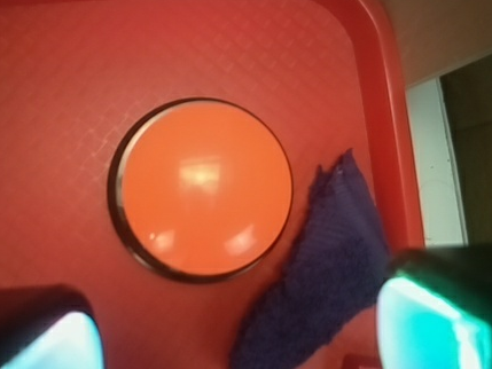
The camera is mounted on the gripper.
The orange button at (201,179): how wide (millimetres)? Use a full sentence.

Side to side, the width of the orange button at (201,179) is about 78mm.

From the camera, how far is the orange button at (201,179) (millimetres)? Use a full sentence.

Along the camera's viewing axis, the orange button at (201,179) is 158mm out.

